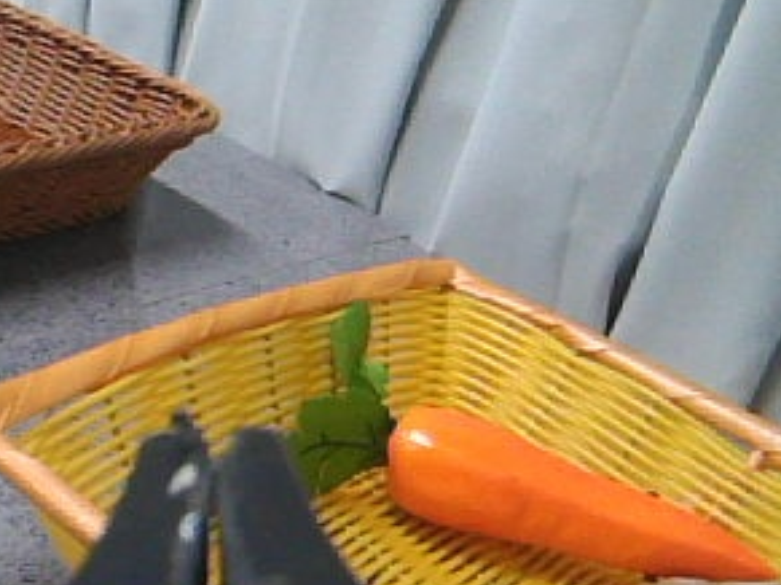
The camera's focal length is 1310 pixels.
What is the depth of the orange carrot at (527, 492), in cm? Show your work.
Real span: about 13.9 cm
Opposite edges: (391, 447), (778, 576)
Span in pixels = sqrt((778 - 391)^2 + (576 - 447)^2) = 408 px
Distance from the camera = focal length * real span / span in pixels = 1310 * 13.9 / 408 = 44.6 cm
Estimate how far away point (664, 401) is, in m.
0.510
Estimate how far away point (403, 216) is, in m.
0.803
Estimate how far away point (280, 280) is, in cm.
67.4
